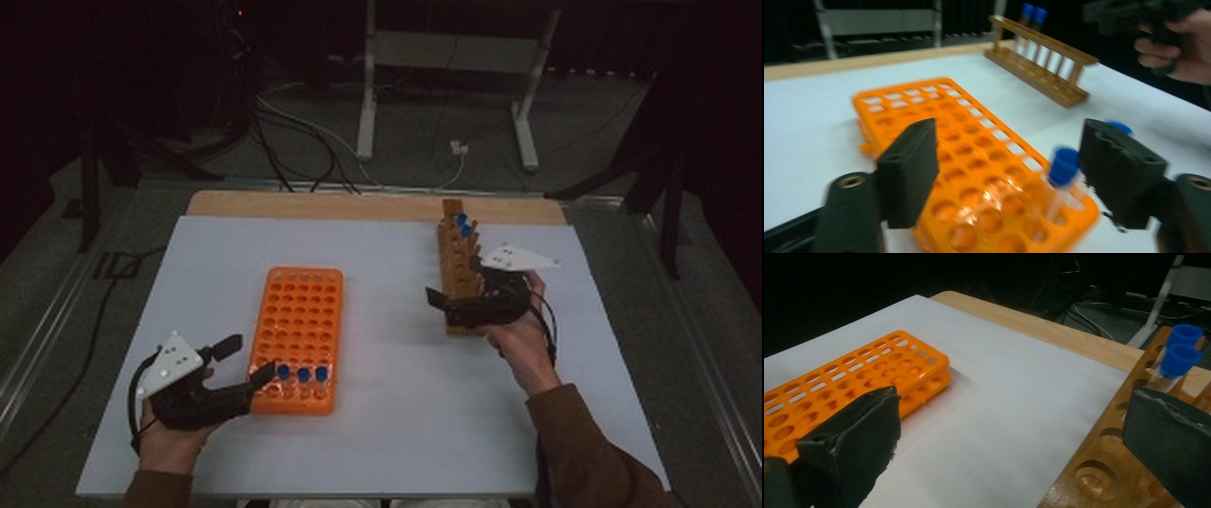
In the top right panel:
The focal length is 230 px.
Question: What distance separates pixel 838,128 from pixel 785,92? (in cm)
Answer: Approx. 11.6 cm

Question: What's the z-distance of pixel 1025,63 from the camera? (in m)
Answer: Approx. 0.486 m

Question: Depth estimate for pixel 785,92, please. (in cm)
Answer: Approx. 31.0 cm

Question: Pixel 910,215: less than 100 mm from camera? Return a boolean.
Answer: True

